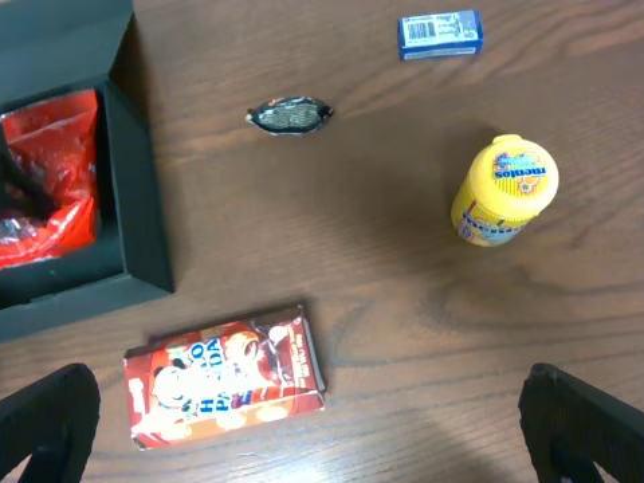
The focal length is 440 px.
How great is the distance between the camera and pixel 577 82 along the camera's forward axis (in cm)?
41.2

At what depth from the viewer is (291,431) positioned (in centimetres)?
34.2

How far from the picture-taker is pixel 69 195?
32.1 centimetres

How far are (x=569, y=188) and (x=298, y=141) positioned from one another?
0.245 meters

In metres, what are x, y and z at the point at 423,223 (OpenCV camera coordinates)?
(0.088, -0.016, 0.384)

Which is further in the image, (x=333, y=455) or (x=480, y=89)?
(x=480, y=89)

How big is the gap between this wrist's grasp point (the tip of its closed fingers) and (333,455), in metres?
0.273

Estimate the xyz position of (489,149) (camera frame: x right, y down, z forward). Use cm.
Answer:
(11.4, -6.3, 30.1)

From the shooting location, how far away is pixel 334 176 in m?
0.405

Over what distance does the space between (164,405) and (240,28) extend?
0.386 m

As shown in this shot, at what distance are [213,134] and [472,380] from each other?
0.324m

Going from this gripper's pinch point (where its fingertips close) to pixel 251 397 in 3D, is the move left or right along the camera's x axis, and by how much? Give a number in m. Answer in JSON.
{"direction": "left", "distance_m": 0.047}

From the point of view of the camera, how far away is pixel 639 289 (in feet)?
1.154

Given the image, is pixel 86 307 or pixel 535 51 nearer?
pixel 86 307

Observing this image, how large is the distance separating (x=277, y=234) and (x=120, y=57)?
0.285 meters

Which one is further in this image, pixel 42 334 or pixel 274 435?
pixel 42 334

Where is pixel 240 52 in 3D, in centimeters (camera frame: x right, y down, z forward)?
(-8.7, -20.1, 46.0)

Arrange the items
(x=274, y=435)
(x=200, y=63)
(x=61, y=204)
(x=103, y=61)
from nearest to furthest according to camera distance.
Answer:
(x=61, y=204)
(x=274, y=435)
(x=103, y=61)
(x=200, y=63)

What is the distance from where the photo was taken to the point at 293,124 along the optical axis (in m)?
0.410

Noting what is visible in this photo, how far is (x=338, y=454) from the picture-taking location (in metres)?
0.334

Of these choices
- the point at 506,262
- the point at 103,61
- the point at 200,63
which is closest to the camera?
the point at 506,262

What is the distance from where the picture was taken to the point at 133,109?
40.9 cm

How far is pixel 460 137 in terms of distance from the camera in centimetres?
40.6

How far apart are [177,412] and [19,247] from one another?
169 millimetres

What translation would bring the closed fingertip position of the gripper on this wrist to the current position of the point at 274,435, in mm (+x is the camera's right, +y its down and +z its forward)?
(-34, 119, 247)

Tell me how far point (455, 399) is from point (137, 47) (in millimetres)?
479

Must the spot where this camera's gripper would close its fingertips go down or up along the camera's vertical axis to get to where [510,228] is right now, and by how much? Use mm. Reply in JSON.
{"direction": "up", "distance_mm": 44}
